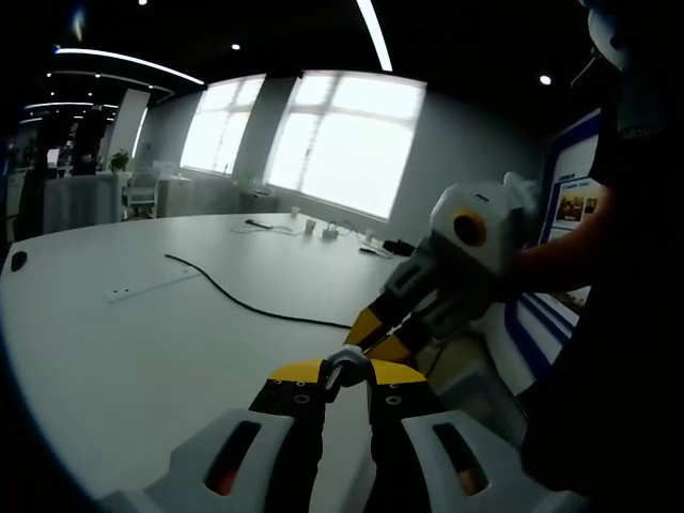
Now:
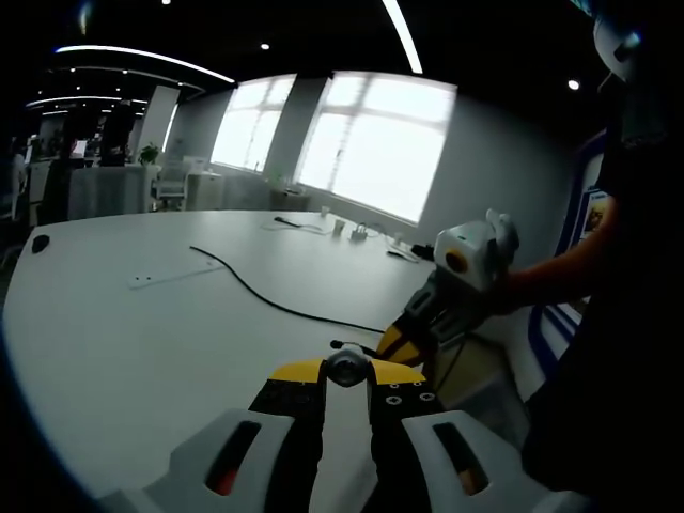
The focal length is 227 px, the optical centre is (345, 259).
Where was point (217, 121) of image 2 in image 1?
[186, 124]
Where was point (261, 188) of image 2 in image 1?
[230, 191]
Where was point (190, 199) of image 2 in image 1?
[161, 205]
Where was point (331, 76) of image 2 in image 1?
[301, 75]
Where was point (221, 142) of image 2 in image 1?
[190, 146]
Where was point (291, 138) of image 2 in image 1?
[259, 139]
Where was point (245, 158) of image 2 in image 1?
[214, 161]
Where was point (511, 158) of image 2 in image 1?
[480, 152]
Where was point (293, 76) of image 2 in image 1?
[262, 76]
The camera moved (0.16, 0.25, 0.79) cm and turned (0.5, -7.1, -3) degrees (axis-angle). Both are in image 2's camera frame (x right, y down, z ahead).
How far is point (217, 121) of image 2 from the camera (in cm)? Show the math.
Same point in image 1: (186, 124)
Lens distortion: too large to triangulate
Depth by eye ~ 372.7 cm
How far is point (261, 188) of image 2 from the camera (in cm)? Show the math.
Same point in image 1: (230, 191)
Lens distortion: too large to triangulate
Depth by eye ~ 198.1 cm
